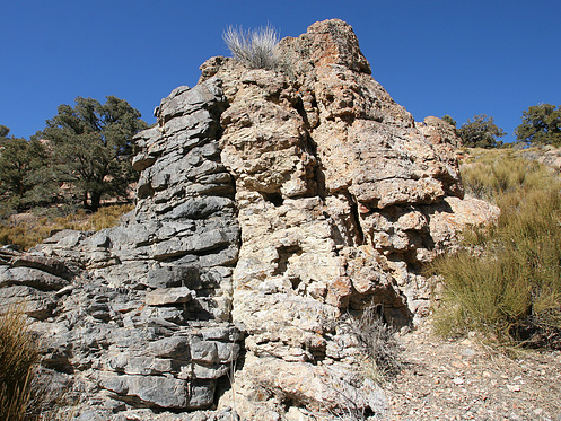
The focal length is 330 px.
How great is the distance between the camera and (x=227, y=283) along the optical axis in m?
5.39

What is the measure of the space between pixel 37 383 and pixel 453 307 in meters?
5.19

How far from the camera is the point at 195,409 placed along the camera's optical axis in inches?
158

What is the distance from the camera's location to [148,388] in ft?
12.8

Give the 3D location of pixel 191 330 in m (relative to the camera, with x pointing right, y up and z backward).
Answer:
(-1.24, -1.64, -4.46)

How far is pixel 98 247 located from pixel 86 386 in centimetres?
271

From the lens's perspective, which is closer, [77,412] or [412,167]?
[77,412]

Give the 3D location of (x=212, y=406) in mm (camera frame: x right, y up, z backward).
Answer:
(-862, -2473, -4107)

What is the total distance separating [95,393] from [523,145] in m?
21.6

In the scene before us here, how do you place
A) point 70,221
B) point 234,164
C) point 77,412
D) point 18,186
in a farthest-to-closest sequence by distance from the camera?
point 18,186 → point 70,221 → point 234,164 → point 77,412

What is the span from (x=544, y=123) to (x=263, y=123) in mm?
22513

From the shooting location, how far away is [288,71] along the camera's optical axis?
7.08 metres

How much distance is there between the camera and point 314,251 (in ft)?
17.0

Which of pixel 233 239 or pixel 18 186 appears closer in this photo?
pixel 233 239

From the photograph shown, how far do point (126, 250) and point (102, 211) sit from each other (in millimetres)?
10854

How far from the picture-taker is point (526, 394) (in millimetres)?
3329

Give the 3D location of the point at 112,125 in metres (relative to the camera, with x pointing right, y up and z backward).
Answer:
(-10.85, 5.47, -20.48)

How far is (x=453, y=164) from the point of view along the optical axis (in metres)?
6.31

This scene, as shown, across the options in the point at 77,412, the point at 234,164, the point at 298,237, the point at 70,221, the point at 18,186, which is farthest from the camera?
the point at 18,186

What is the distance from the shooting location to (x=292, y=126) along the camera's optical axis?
5966 mm

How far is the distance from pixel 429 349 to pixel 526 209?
2.63 metres

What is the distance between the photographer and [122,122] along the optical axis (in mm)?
21750

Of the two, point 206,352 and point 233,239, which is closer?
point 206,352
